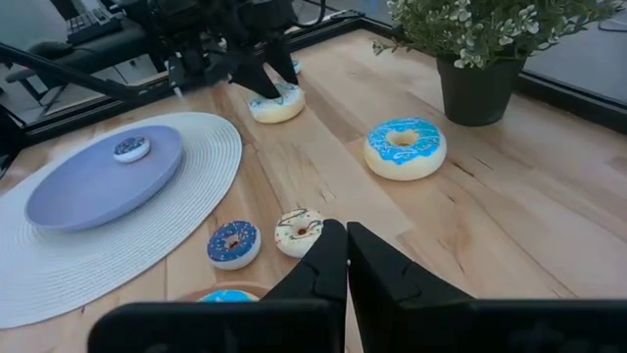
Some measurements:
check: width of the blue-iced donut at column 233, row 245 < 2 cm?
Nope.

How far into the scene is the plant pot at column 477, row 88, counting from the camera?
Approximately 32.2 cm.

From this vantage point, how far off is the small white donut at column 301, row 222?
Approximately 28.3 cm.

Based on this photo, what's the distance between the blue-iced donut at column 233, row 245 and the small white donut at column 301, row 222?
Approximately 6.3 cm.

